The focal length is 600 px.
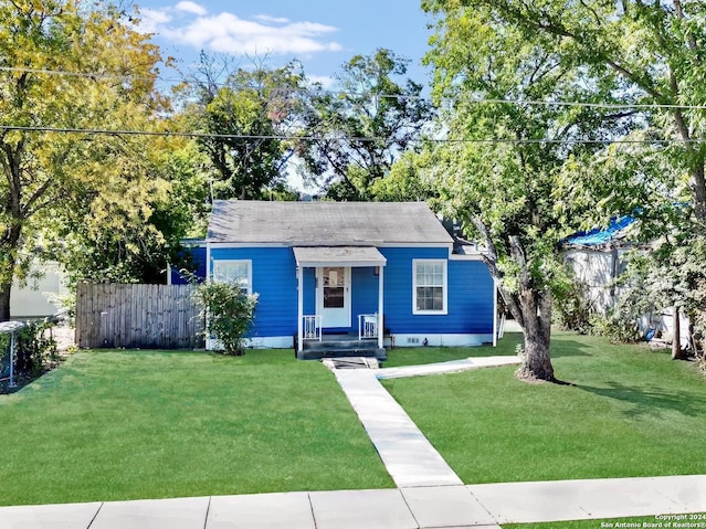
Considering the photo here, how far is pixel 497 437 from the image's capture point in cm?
850

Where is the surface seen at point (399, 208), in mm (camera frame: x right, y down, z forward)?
(1491, -1810, 19170)

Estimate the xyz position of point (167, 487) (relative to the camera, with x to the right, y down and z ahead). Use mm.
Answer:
(-2037, 2450, 6553)

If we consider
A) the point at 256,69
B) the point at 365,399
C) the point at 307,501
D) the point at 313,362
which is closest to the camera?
the point at 307,501

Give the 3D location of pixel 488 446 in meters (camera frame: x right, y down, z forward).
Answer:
(1.85, 2.48, 8.11)

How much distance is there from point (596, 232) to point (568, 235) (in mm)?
9110

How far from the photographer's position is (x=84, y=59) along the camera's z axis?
14.9 m

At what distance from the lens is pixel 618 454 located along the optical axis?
7.83 meters

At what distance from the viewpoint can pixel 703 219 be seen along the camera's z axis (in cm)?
1162

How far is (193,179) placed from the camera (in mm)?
26397

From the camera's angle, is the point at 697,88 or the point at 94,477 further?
the point at 697,88

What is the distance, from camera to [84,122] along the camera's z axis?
47.6 ft

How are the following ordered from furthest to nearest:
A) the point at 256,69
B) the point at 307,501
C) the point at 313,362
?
the point at 256,69
the point at 313,362
the point at 307,501

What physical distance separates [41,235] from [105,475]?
46.7 feet

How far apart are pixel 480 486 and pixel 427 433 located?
6.68ft

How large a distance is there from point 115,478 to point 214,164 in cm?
2568

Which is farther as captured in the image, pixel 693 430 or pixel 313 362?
pixel 313 362

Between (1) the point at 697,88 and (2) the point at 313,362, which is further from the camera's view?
(2) the point at 313,362

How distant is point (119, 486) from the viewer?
6573mm

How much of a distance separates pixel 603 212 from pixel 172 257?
475 inches

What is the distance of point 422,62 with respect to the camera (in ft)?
41.0

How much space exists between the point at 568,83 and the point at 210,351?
10590 millimetres

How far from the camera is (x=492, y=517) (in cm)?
595
